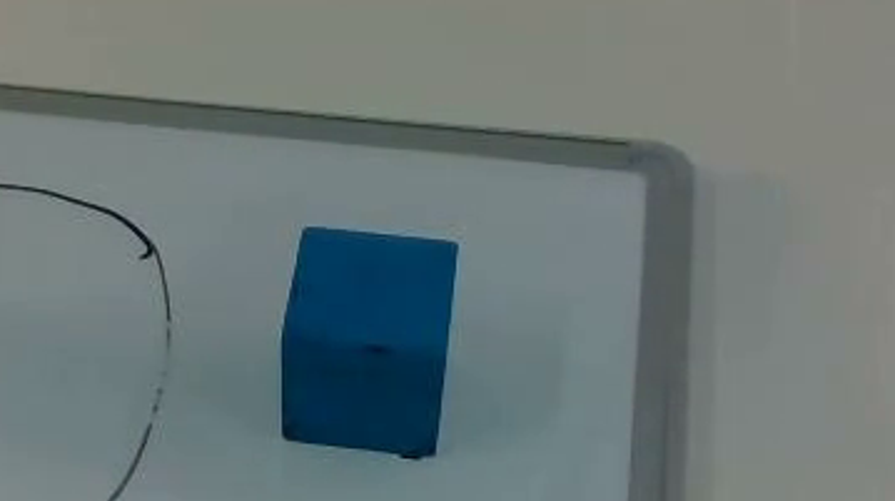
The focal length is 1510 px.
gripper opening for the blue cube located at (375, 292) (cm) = 5
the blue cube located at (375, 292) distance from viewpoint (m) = 0.45
